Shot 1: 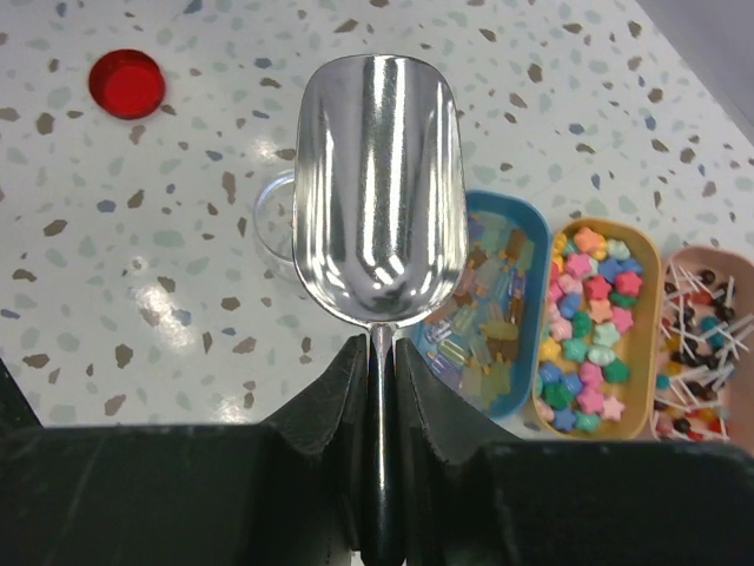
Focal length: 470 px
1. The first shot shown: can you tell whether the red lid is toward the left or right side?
Left.
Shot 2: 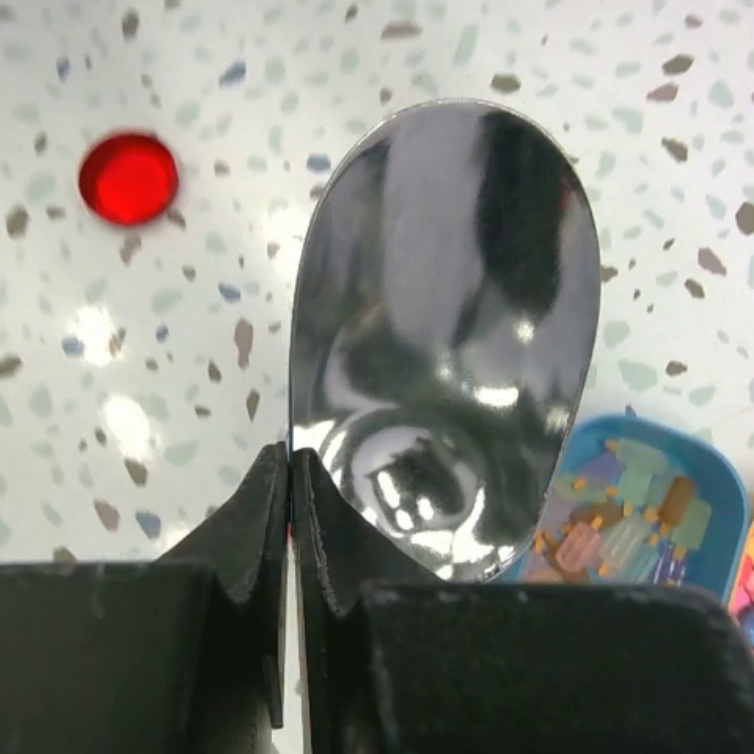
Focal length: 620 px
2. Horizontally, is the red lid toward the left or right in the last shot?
Left.
